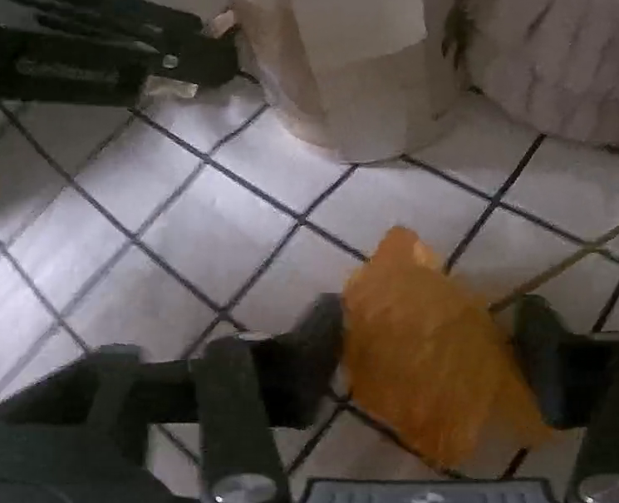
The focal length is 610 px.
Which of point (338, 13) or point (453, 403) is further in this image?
point (338, 13)

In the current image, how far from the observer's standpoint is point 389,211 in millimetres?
194

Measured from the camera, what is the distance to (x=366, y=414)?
0.514 feet

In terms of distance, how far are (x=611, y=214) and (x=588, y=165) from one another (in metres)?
0.02

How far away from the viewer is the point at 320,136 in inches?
7.69

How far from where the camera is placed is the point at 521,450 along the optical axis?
0.13 meters

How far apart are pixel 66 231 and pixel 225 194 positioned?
0.07 metres

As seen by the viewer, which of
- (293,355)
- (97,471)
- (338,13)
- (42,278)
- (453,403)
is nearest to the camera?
(97,471)

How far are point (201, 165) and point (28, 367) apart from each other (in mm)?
94

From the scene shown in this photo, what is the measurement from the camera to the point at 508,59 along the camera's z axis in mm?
164

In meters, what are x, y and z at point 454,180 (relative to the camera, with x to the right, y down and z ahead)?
(0.046, -0.022, 0.193)

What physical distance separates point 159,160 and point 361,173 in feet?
0.26

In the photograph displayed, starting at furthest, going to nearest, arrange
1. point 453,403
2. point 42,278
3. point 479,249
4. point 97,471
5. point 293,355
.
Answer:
1. point 42,278
2. point 479,249
3. point 453,403
4. point 293,355
5. point 97,471

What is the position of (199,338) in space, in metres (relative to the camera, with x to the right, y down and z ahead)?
(-0.033, 0.027, 0.187)

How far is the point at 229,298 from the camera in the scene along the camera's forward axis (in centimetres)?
19.2

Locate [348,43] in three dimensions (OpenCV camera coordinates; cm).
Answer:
(1.0, -5.6, 16.4)

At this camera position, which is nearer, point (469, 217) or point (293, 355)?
point (293, 355)

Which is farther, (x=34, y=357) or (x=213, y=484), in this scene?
(x=34, y=357)

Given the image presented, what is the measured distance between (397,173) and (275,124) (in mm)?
51

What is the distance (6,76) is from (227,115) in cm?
10.7

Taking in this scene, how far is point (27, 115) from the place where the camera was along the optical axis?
247 mm

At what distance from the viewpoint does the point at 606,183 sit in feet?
0.59

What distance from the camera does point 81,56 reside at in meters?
0.15
